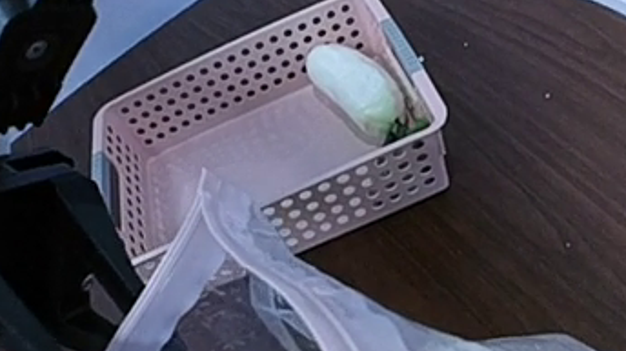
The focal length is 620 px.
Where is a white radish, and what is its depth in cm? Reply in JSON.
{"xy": [350, 79], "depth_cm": 53.1}
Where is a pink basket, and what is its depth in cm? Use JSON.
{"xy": [235, 111], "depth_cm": 61.8}
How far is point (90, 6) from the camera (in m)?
0.161
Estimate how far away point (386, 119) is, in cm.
51.1
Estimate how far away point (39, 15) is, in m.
0.147
